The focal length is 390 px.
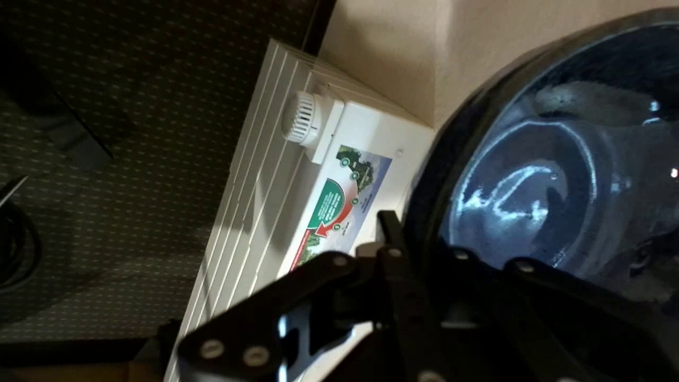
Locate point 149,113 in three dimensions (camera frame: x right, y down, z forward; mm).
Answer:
(-472, -198, 968)

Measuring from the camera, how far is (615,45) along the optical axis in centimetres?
13.6

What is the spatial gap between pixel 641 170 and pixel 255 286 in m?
0.526

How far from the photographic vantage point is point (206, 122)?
40.30 inches

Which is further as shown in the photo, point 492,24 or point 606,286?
point 492,24

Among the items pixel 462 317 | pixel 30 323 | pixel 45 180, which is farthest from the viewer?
pixel 30 323

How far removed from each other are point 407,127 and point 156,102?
28.80 inches

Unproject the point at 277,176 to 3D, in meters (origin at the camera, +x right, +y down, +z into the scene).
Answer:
(-0.098, -0.026, 0.617)

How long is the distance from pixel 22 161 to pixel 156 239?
0.373 m

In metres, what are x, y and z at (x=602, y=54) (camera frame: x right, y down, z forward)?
(0.094, -0.049, 0.139)

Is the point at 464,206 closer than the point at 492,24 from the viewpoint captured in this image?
Yes

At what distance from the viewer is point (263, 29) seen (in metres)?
0.961

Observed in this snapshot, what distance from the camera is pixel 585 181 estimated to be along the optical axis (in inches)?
7.19

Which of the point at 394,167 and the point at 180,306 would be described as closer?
the point at 394,167

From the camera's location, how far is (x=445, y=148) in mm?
138

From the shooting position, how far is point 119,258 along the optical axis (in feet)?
3.731

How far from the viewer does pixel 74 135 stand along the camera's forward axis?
0.893 metres

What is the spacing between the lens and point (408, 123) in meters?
0.484

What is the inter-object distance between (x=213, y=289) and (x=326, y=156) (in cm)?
53.9

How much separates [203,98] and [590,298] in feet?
3.335

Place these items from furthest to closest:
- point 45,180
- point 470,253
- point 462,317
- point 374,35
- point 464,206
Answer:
1. point 45,180
2. point 374,35
3. point 464,206
4. point 470,253
5. point 462,317

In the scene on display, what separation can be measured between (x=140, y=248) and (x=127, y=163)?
0.277m

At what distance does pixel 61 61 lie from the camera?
2.810 ft
